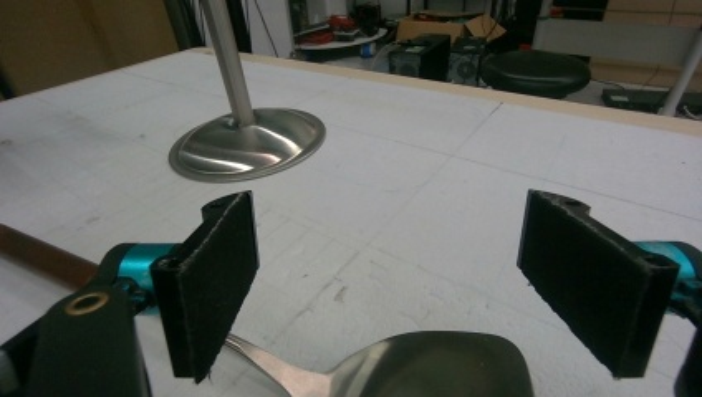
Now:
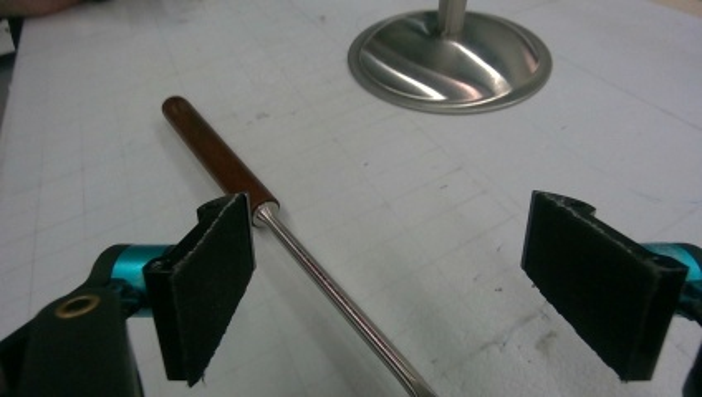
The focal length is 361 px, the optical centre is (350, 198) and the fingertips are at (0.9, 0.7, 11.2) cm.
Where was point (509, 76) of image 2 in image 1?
[298, 141]
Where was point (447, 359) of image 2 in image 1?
[274, 332]
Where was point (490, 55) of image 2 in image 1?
[282, 129]
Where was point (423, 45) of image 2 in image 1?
[230, 135]
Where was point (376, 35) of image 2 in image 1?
[191, 137]
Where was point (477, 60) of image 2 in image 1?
[274, 134]
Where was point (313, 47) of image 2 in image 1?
[136, 158]
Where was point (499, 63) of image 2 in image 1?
[289, 133]
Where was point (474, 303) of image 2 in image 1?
[289, 290]
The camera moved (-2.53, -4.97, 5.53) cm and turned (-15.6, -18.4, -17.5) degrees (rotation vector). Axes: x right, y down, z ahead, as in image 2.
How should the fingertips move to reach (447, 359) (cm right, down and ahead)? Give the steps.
In image 1: (274, 332)
Lens distortion: small
Corrected for the turn = (274, 332) rotated by (15.6, 18.4, 17.5) degrees = (372, 217)
Shift in y = 217 - 359 = -142 px
Pixels from centre = 217 - 198 = 19 px
Depth = (focal length * move down - pixels from centre * move ahead) / shift = (361 * (-4.97) - 19 * 5.53) / (-142) = (-1794.17 - 105.07) / (-142) = -1899.24 / (-142) = 13.4 cm
Right of the camera = (x - centre x) * depth / focal length = (447 - 350) * 13.4 / 361 = 3.6 cm
Down from the camera = (y - centre y) * depth / focal length = (359 - 198) * 13.4 / 361 = 6.0 cm
From the fingertips = (right, down, depth) - fingertips = (3.6, 6.0, 13.4) - (0.9, 0.7, 11.2) = (2.7, 5.3, 2.2) cm
Would closing now pinch that exact spot? no
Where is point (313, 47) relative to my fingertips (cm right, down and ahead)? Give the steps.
In image 1: (136, 158)
Lens distortion: small
Corrected for the turn = (136, 158) rotated by (15.6, 18.4, 17.5) degrees = (294, 20)
Shift in y = 20 - 47 = -27 px
Pixels from centre = 20 - 198 = -178 px
Depth = (focal length * move down - pixels from centre * move ahead) / shift = (361 * (-4.97) - (-178) * 5.53) / (-27) = (-1794.17 - (-984.34)) / (-27) = -809.83 / (-27) = 30.0 cm
Right of the camera = (x - centre x) * depth / focal length = (313 - 350) * 30.0 / 361 = -3.1 cm
Down from the camera = (y - centre y) * depth / focal length = (47 - 198) * 30.0 / 361 = -12.5 cm
From the fingertips = (right, down, depth) - fingertips = (-3.1, -12.5, 30.0) - (0.9, 0.7, 11.2) = (-4.0, -13.2, 18.8) cm
Would closing now pinch that exact spot? no
